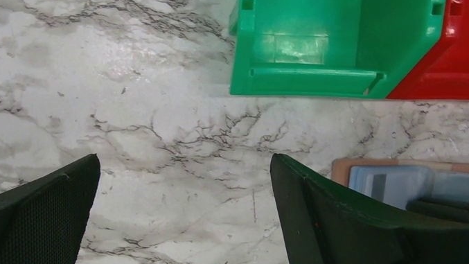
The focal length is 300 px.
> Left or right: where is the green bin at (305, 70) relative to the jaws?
right
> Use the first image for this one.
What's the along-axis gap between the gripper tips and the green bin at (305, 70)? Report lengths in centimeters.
8
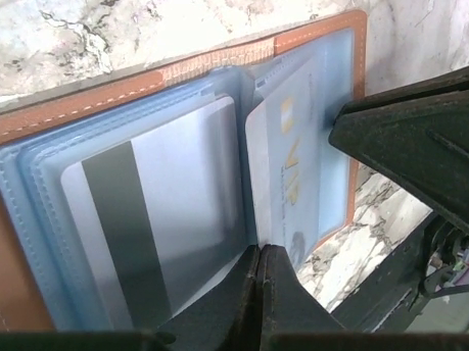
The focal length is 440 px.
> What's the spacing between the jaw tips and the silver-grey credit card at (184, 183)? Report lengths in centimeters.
4
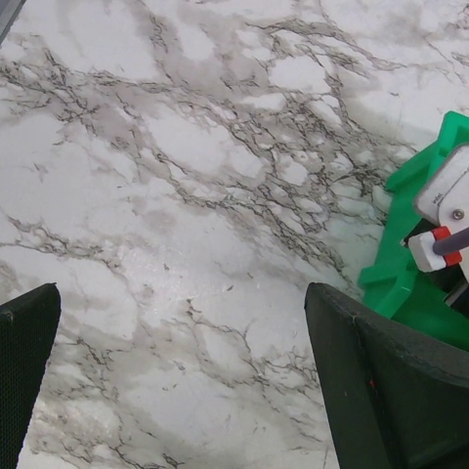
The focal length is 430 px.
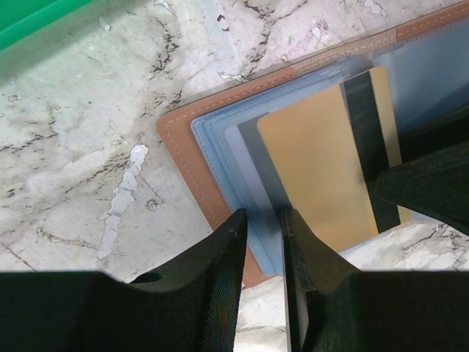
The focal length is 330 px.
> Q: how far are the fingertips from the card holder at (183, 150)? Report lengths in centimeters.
4
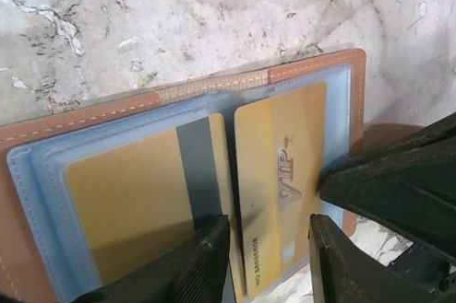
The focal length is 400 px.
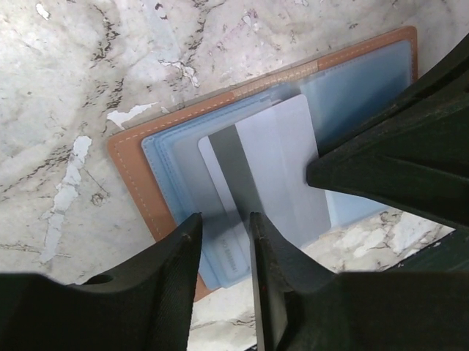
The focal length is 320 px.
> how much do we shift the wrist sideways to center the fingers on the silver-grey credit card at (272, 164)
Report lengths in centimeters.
2 to the right
